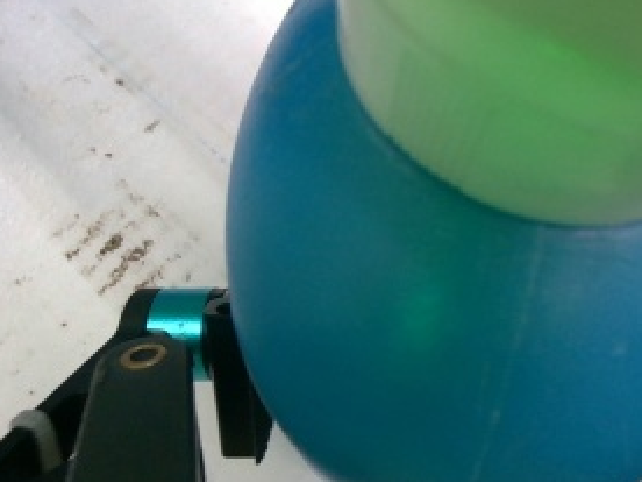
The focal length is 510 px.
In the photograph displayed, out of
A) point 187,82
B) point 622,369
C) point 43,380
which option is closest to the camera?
point 622,369

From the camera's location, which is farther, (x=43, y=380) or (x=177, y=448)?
(x=43, y=380)

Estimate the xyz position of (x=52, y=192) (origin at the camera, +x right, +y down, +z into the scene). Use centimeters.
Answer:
(-11.7, -2.2, 22.9)

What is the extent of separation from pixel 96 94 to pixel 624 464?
0.259m

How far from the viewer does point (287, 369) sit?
0.064m

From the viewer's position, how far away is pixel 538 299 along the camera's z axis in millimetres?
53

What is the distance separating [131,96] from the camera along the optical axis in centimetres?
25.0

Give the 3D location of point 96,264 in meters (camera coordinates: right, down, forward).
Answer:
(-0.092, 0.009, 0.216)

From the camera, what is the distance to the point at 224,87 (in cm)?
25.3

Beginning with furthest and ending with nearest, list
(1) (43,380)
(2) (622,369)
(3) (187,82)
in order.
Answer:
(3) (187,82)
(1) (43,380)
(2) (622,369)

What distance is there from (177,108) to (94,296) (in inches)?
3.79

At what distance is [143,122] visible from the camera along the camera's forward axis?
244 millimetres

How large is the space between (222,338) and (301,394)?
3.2cm

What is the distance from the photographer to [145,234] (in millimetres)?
222

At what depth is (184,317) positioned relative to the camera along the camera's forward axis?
0.095 meters

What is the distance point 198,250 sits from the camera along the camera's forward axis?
0.719ft

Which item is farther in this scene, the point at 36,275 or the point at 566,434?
the point at 36,275

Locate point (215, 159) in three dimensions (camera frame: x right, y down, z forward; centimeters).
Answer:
(-4.8, -3.8, 23.6)

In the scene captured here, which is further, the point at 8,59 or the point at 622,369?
the point at 8,59

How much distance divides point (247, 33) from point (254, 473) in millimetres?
209

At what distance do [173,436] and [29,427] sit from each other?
0.026m

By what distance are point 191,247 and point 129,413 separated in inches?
6.20

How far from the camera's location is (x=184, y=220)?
0.737ft
